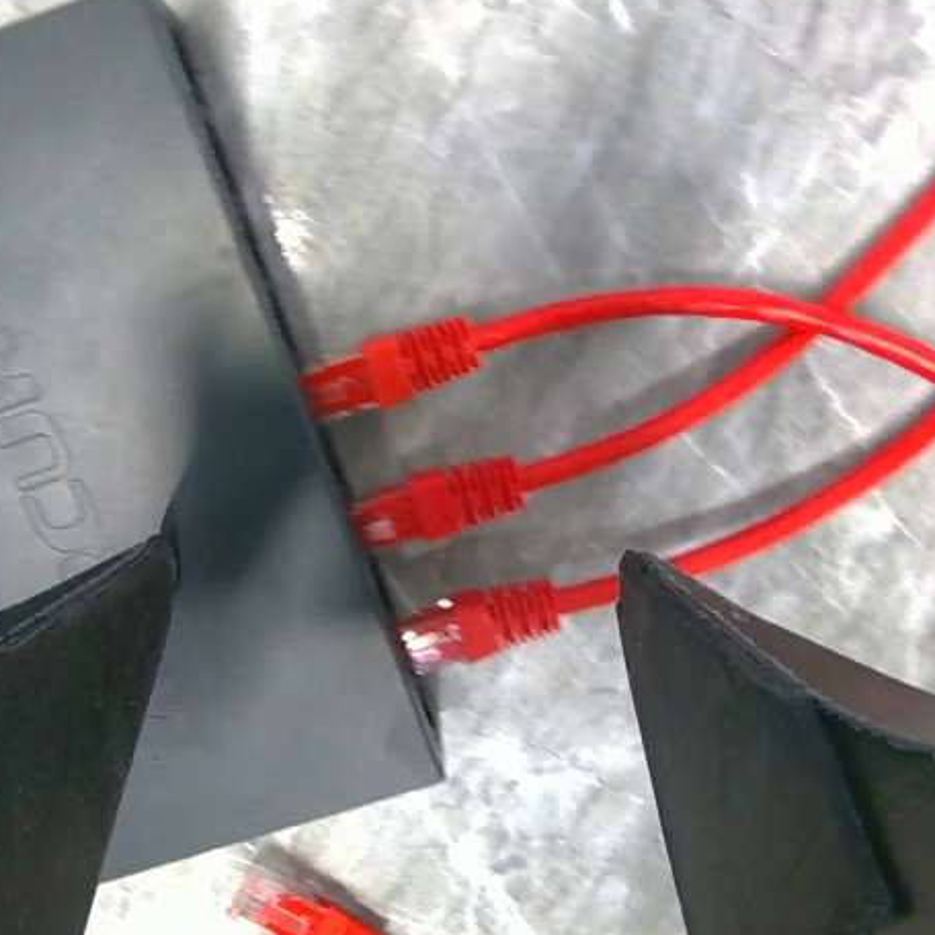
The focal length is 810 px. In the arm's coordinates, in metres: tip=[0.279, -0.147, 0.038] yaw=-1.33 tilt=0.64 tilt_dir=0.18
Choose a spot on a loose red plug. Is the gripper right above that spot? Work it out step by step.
Loose red plug: pixel (294, 921)
Going straight down, the gripper lands at: (394, 545)
Error right in the picture ≈ -0.025 m
Error up in the picture ≈ -0.100 m
Picture right, in the arm's axes = (cos(yaw), sin(yaw)) = (cos(-1.33), sin(-1.33)) = (0.238, -0.971)
Picture up, in the arm's axes = (-sin(yaw), cos(yaw)) = (0.971, 0.238)
Move = error right * picture right + error up * picture up = -0.025 * (0.238, -0.971) + (-0.100) * (0.971, 0.238) = (-0.103, 0.000) m
Goal = tip + move = (0.279, -0.147) + (-0.103, 0.000) = (0.176, -0.147) m
Length of the move = sqrt((-0.103)^2 + 0.000^2) = 0.103 m
Lined up (within 0.02 m)? 0.103 >= 0.02, so no
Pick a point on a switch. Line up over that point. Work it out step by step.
Switch: pixel (19, 384)
Going straight down, the gripper lands at: (394, 545)
Error right in the picture ≈ -0.067 m
Error up in the picture ≈ 0.034 m
Picture right, in the arm's axes = (cos(yaw), sin(yaw)) = (cos(-1.33), sin(-1.33)) = (0.238, -0.971)
Picture up, in the arm's axes = (-sin(yaw), cos(yaw)) = (0.971, 0.238)
Move = error right * picture right + error up * picture up = -0.067 * (0.238, -0.971) + 0.034 * (0.971, 0.238) = (0.017, 0.073) m
Goal = tip + move = (0.279, -0.147) + (0.017, 0.073) = (0.296, -0.074) m
Length of the move = sqrt(0.017^2 + 0.073^2) = 0.075 m
Lined up to begin with (within 0.02 m)? 0.075 >= 0.02, so no
